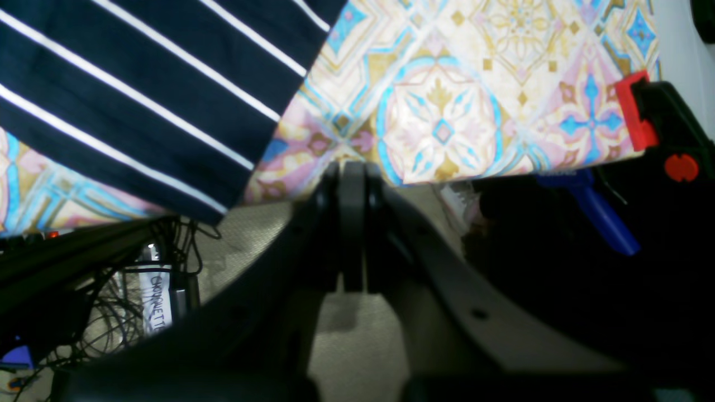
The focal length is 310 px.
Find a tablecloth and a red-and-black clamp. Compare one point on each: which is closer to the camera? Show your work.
Tablecloth: pixel (446, 112), depth: about 18.1 cm
Red-and-black clamp: pixel (648, 123), depth: about 22.1 cm
Comparison: 18.1 < 22.1
Closer to the camera: tablecloth
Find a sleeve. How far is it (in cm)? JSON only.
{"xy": [139, 94], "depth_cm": 13.1}
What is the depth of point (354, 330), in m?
0.947
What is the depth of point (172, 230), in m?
0.774
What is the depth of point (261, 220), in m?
0.881
